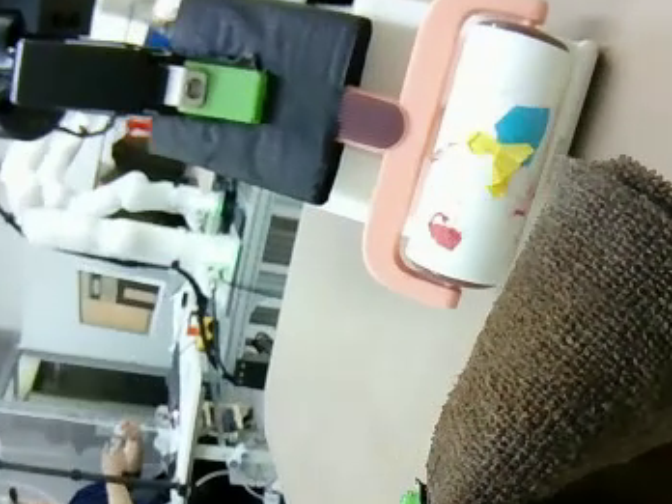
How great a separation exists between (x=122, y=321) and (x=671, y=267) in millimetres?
2996

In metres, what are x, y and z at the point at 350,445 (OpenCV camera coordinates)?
(0.009, 0.138, 0.494)

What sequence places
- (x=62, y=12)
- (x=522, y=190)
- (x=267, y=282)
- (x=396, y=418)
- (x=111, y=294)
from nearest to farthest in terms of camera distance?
(x=522, y=190), (x=62, y=12), (x=396, y=418), (x=267, y=282), (x=111, y=294)

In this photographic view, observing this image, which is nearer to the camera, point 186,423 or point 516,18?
point 516,18

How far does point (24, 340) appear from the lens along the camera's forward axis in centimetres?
518.7

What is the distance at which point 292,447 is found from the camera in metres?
0.65

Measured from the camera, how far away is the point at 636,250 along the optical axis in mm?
111

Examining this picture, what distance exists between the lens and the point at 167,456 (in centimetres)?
235.9

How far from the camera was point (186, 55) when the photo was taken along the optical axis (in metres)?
0.31

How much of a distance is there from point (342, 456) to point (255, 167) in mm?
274

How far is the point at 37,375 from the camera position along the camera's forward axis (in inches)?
198.13

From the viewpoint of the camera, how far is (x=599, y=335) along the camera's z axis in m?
0.11

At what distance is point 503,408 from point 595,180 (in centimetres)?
4.4

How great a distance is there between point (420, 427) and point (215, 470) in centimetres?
196.8

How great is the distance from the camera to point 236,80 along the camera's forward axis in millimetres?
297

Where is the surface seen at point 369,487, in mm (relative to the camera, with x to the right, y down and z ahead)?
(20, 155, 446)

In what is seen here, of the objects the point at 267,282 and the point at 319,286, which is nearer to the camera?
the point at 319,286

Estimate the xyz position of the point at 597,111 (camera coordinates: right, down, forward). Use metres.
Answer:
(0.106, -0.060, 0.274)

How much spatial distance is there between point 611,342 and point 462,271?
0.17m

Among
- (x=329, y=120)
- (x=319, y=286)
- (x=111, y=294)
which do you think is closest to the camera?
(x=329, y=120)

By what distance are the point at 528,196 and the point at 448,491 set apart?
7.11 inches

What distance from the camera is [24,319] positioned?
5.12 metres

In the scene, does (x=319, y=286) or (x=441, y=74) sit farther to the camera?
(x=319, y=286)
